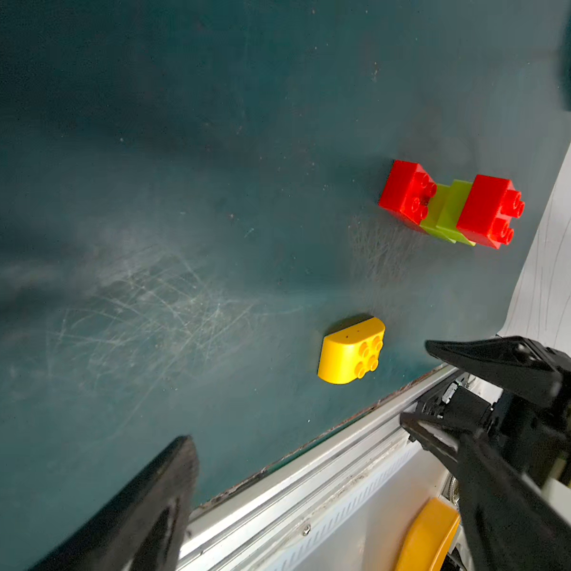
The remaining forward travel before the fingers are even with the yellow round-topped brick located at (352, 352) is 11.8cm.
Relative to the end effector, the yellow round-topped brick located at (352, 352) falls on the right.
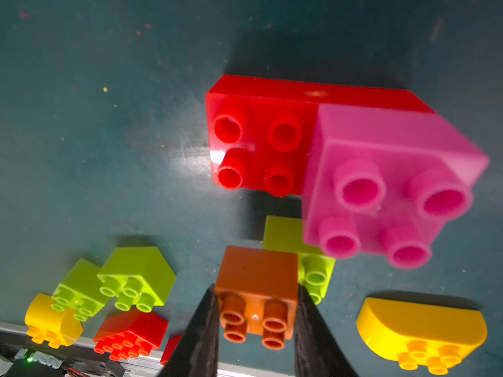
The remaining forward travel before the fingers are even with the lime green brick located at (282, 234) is 1.7cm.
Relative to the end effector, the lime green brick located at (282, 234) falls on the right.
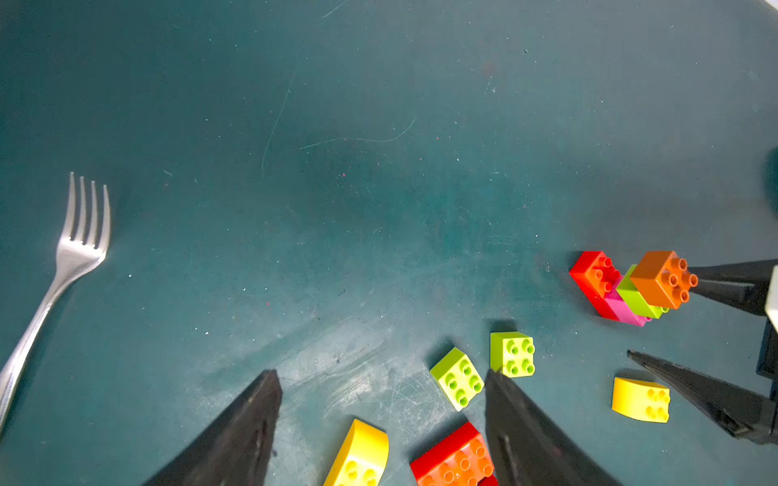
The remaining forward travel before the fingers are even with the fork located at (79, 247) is 9.5cm.
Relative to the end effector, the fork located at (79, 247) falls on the left.
